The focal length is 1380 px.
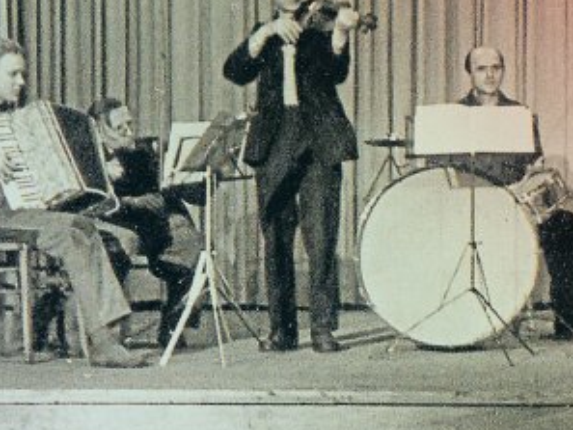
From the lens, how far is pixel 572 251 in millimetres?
6847

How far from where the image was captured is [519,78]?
795 cm

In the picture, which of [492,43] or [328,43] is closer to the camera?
[328,43]

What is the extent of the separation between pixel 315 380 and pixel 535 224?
141 centimetres

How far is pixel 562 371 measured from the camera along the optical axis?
563 cm

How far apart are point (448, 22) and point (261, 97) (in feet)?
7.32

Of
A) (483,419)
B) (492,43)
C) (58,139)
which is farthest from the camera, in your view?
(492,43)

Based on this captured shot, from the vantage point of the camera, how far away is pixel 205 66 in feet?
26.8

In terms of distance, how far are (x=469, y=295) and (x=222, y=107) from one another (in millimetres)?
2583

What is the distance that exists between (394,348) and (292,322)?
1.57 feet

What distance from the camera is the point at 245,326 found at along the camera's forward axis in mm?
6906

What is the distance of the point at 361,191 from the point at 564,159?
1.19 metres

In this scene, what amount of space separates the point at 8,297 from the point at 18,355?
297 millimetres

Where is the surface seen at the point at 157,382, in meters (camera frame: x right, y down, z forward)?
(-0.50, 0.65, 5.42)

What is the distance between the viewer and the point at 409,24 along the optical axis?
26.3 ft

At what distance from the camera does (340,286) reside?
8.13 meters

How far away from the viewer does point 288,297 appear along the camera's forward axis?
621cm

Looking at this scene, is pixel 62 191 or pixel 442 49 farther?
pixel 442 49

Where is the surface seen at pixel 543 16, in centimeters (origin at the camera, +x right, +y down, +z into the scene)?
(148, -115, 789)

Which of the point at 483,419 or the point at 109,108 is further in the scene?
the point at 109,108

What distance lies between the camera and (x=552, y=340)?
6.64m

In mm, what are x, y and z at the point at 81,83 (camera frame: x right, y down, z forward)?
(-1209, -778, 8218)

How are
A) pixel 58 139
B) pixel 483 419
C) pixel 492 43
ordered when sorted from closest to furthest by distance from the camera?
1. pixel 483 419
2. pixel 58 139
3. pixel 492 43
